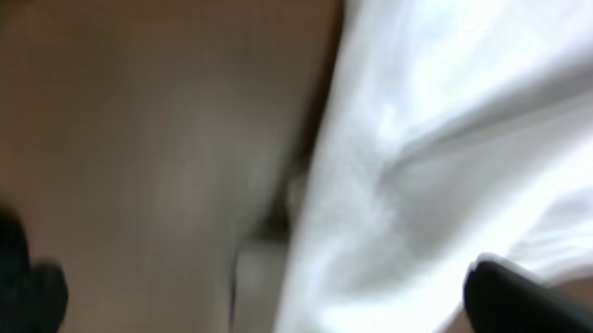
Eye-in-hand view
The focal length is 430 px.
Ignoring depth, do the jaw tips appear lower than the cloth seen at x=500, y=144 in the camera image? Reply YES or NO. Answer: YES.
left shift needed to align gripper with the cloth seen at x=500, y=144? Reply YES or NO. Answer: NO.
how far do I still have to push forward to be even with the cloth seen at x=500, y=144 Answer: About 13.0 centimeters.
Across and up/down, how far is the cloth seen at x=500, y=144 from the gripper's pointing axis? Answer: Right 12.6 centimeters, down 3.4 centimeters.
